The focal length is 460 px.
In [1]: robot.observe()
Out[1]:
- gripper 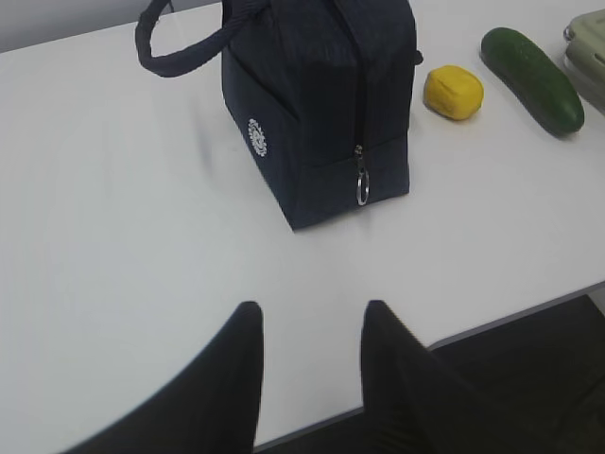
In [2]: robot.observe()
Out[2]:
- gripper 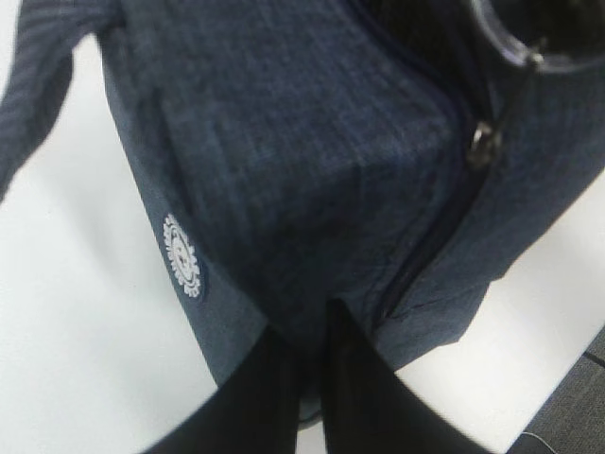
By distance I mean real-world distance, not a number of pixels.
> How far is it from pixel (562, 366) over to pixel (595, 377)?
89.5 cm
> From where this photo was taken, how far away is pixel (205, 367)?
25.2 cm
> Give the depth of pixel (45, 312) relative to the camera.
26.0 cm
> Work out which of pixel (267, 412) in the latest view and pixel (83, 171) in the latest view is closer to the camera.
pixel (267, 412) in the latest view
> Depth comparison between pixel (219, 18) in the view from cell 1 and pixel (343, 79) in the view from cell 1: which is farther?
pixel (219, 18) in the view from cell 1
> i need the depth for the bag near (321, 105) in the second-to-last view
35.2 cm
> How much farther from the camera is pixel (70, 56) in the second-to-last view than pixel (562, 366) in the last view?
38.7 cm
